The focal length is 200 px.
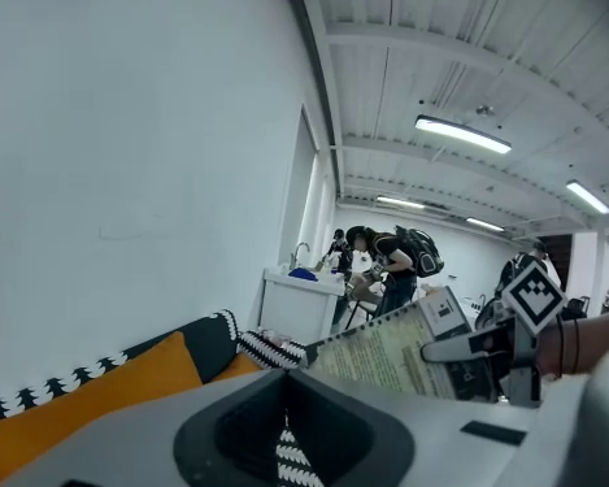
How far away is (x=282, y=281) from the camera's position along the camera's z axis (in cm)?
118.2

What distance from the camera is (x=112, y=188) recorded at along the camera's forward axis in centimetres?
30.4

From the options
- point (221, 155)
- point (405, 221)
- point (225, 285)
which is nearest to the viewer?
point (221, 155)

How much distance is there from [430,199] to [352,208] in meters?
1.909

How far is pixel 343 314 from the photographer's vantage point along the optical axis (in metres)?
2.716

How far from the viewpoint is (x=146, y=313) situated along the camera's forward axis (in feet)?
1.316

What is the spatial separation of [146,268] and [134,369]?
0.253 m

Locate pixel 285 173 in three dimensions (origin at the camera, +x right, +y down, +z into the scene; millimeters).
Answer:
(-129, -496, 1363)

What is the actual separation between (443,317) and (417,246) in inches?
56.52

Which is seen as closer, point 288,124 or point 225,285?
point 225,285

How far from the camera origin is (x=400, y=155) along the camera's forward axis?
2917 mm

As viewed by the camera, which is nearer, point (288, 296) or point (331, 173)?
point (288, 296)

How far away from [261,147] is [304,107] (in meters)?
1.479

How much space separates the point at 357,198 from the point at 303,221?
2834 millimetres

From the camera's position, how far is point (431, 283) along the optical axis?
4.669 meters

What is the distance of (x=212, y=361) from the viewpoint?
1.796ft

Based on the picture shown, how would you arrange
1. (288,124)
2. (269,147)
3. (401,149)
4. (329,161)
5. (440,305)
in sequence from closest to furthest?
(440,305)
(269,147)
(288,124)
(401,149)
(329,161)

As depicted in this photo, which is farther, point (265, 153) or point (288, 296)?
point (288, 296)

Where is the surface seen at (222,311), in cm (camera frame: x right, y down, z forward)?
(-34.6, 28.3, 75.1)

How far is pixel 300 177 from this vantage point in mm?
2469

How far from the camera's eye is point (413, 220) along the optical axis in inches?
195.52

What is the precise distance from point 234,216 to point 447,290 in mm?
779

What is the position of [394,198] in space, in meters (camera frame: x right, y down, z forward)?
(2.171, -1.131, 4.669)
